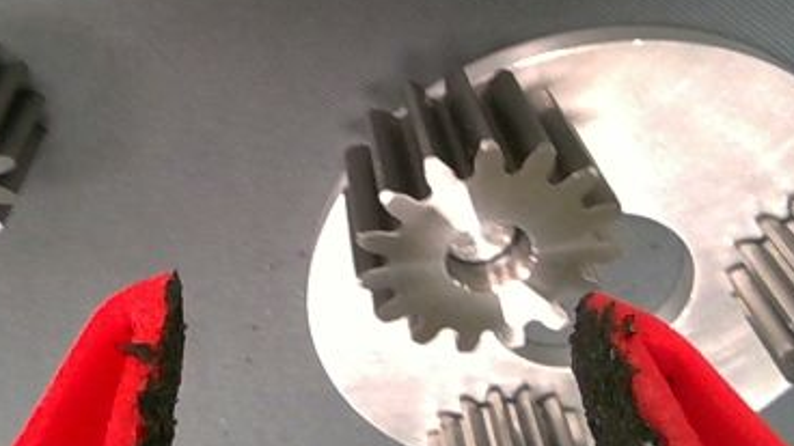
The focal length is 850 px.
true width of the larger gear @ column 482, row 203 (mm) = 48
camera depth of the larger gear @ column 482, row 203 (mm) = 154
